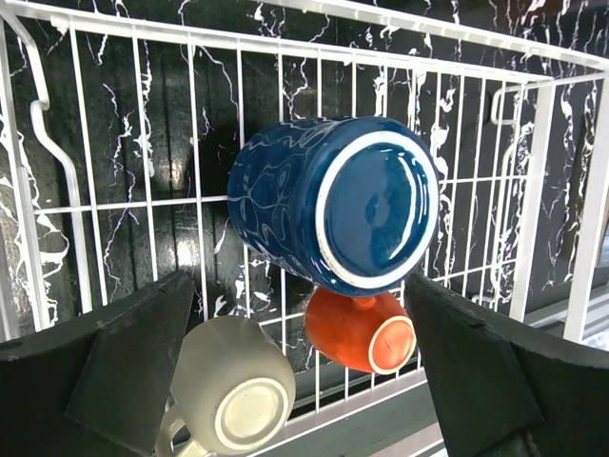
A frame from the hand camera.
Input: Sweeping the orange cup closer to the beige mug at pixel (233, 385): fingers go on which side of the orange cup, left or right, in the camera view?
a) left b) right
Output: b
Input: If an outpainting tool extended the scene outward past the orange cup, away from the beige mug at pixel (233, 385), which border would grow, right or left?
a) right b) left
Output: a
